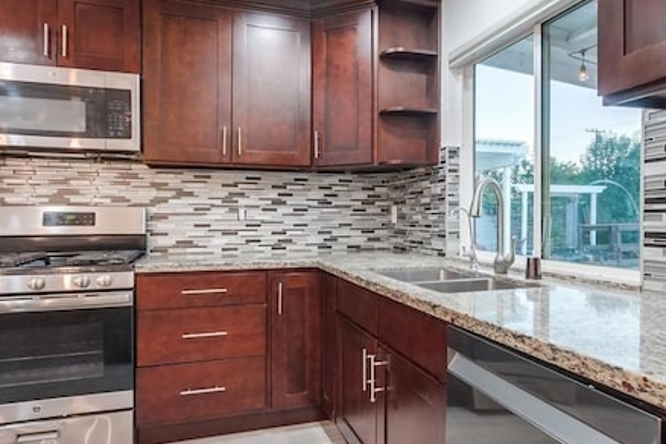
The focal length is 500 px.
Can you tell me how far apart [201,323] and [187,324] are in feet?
0.21

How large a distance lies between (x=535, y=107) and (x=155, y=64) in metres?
2.01

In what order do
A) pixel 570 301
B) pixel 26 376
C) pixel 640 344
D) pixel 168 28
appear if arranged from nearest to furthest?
pixel 640 344, pixel 570 301, pixel 26 376, pixel 168 28

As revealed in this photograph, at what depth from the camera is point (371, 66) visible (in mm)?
2898

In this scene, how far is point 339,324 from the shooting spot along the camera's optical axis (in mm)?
2434

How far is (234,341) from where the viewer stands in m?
2.67

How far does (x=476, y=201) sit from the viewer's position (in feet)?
6.63

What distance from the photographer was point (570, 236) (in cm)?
200

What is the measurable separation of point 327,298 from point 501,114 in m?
1.31

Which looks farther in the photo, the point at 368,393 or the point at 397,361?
the point at 368,393

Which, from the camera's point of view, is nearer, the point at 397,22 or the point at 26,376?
the point at 26,376

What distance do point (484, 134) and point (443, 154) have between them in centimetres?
26

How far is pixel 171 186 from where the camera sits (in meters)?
3.15

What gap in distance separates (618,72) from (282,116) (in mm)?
2153

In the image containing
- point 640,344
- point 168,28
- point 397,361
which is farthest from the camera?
point 168,28

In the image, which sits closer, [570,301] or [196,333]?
[570,301]

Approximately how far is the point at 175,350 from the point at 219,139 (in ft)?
3.88

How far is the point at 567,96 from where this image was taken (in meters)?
2.03

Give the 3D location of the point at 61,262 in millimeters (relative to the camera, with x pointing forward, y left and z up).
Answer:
(2558, 1289, -198)

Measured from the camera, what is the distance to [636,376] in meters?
0.71

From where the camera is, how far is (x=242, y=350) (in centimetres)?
268

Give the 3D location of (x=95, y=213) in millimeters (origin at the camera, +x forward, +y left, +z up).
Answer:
(2971, 1315, 42)

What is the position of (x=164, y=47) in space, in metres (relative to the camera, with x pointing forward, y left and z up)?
(2.90, 0.90, 0.94)
